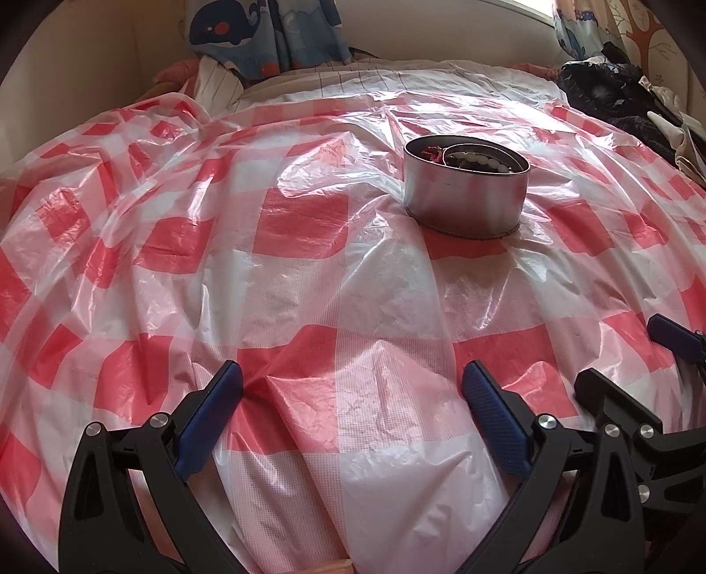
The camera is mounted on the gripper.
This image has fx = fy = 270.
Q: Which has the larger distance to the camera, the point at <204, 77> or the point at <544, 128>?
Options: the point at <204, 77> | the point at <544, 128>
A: the point at <204, 77>
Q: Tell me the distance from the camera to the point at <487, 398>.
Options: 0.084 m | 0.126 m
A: 0.084 m
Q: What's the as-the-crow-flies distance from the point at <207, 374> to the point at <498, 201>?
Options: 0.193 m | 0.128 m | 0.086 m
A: 0.193 m
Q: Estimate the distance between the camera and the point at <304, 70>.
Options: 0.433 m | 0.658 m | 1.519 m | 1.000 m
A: 0.658 m
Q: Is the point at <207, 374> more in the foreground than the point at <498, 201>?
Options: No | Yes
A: Yes
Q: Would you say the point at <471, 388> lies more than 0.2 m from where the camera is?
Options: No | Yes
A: No
